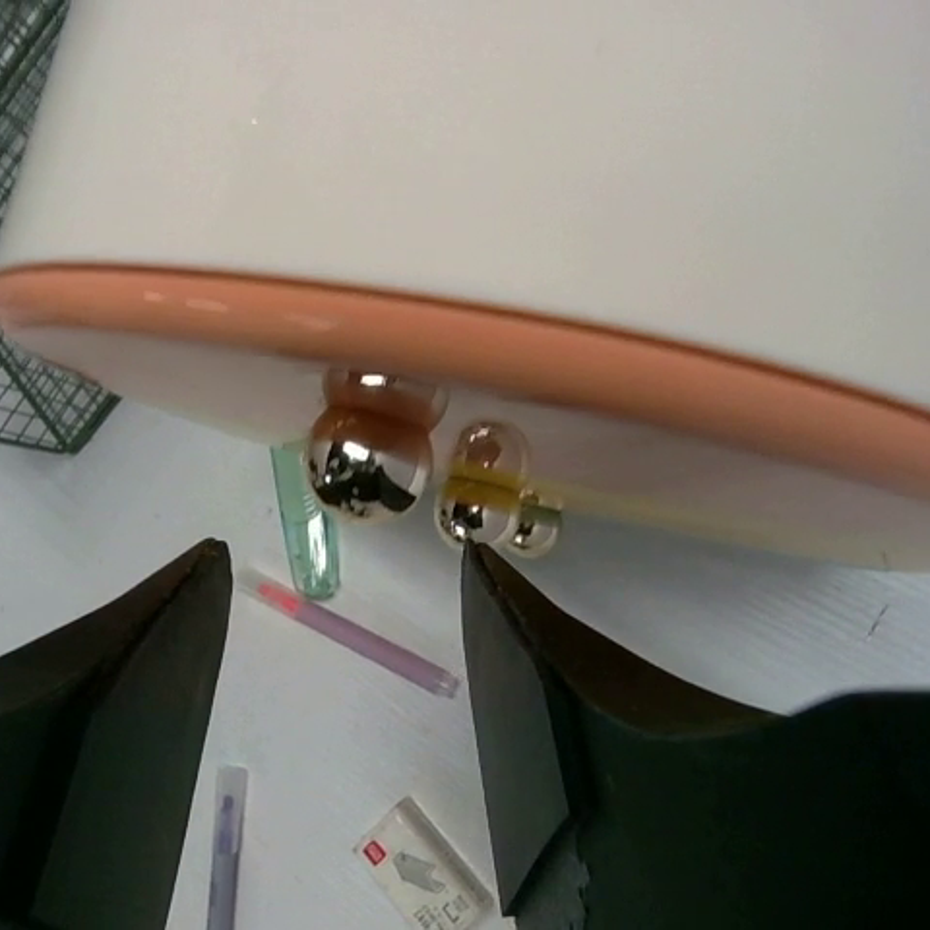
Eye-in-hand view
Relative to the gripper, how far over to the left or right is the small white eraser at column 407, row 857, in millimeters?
right 20 mm
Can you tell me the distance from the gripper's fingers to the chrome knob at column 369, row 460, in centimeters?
3.0 cm
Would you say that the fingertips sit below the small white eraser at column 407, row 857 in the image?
no
